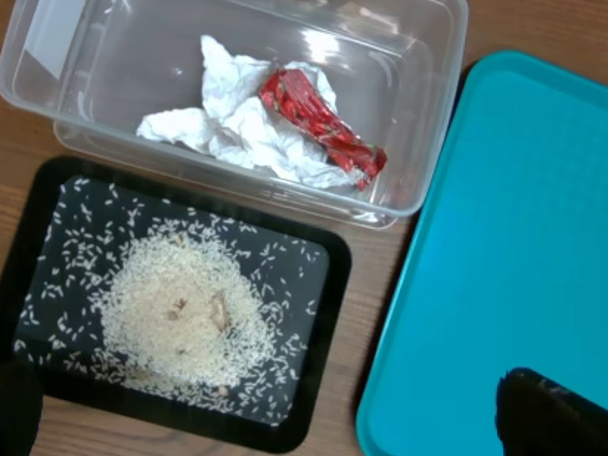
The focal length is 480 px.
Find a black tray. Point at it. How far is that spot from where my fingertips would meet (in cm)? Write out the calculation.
Where the fingertips would meet: pixel (266, 386), depth ≈ 9.5 cm
Black tray: pixel (248, 431), depth ≈ 41.7 cm
Ahead = object depth - fingertip depth = 41.7 - 9.5 = 32.2 cm
Right of the fingertips ≈ -1.9 cm
Down from the fingertips ≈ 15.4 cm
Straight-line distance = √(ahead² + right² + down²) = √(32.2² + (-1.9)² + 15.4²) = 35.7 cm
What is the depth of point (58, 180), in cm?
42.1
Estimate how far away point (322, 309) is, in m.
0.434
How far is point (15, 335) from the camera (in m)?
0.408
